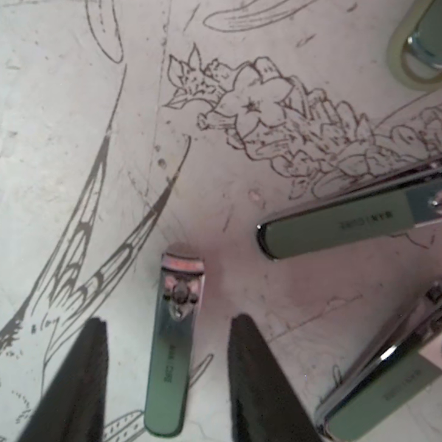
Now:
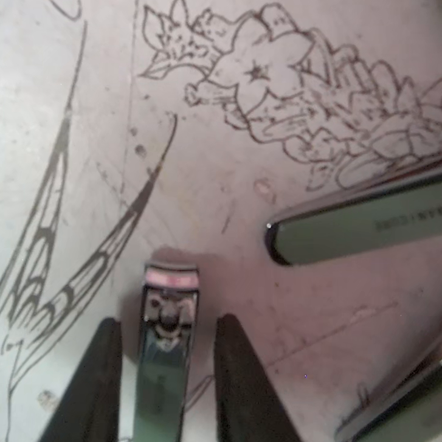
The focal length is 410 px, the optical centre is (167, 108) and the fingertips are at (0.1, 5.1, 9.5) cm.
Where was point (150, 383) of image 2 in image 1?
[163, 352]
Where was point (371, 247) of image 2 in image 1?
[337, 244]
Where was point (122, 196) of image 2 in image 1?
[146, 198]
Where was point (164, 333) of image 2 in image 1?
[176, 307]
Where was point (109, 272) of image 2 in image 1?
[132, 261]
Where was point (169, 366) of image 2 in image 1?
[179, 337]
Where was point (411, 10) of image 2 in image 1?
[363, 64]
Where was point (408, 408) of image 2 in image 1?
[371, 383]
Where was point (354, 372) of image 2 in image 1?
[329, 355]
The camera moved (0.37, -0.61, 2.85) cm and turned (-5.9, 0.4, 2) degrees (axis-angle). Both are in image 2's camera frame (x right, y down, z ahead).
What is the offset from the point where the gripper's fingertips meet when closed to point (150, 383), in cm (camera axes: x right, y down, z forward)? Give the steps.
In image 1: (163, 352)
Lens distortion: small
Without the rotation = (163, 352) rotated by (5.9, -0.4, -2) degrees = (168, 298)
Parallax in y = 298 - 383 = -85 px
Pixels from centre = 298 - 108 = 190 px
Depth = (focal length × move down - pixels from centre × move ahead) / parallax = (410 × (-0.61) - 190 × 2.85) / (-85) = (-250.1 - 541.5) / (-85) = -791.6 / (-85) = 9.3 cm
Right of the camera ≈ -0.4 cm
Down from the camera ≈ 5.9 cm
Offset = (right, down, depth) - fingertips = (-0.4, 5.9, 9.3) - (0.1, 5.1, 9.5) = (-0.5, 0.8, -0.2) cm
Would closing now pinch that exact spot? yes
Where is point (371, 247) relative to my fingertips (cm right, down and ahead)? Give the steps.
In image 1: (337, 244)
Lens distortion: small
Without the rotation = (337, 244) rotated by (5.9, -0.4, -2) degrees = (333, 193)
Parallax in y = 193 - 247 = -54 px
Pixels from centre = 193 - 108 = 85 px
Depth = (focal length × move down - pixels from centre × move ahead) / parallax = (410 × (-0.61) - 85 × 2.85) / (-54) = (-250.1 - 242.25) / (-54) = -492.35 / (-54) = 9.1 cm
Right of the camera ≈ 4.5 cm
Down from the camera ≈ 2.9 cm
Offset = (right, down, depth) - fingertips = (4.5, 2.9, 9.1) - (0.1, 5.1, 9.5) = (4.4, -2.2, -0.4) cm
Would closing now pinch that exact spot? no
